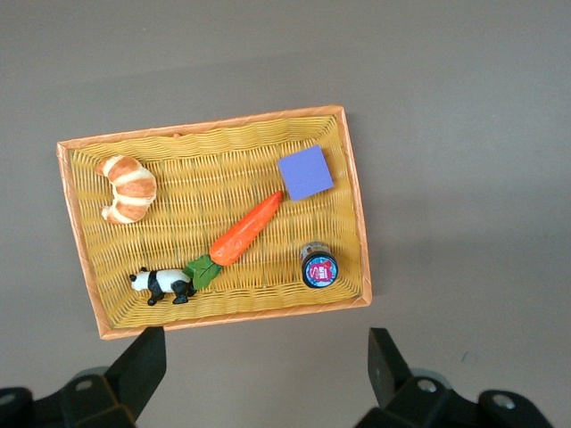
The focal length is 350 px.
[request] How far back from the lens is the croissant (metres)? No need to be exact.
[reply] 0.48
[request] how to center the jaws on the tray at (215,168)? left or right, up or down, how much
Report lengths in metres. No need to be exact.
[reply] 0.10 left, then 0.10 up
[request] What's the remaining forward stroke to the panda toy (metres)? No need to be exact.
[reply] 0.34
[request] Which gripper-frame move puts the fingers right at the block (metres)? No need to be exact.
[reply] 0.03 right, then 0.10 up, then 0.31 forward
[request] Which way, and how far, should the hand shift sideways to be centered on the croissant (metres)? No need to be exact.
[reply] 0.20 left
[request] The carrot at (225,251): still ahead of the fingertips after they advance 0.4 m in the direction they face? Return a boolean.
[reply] false
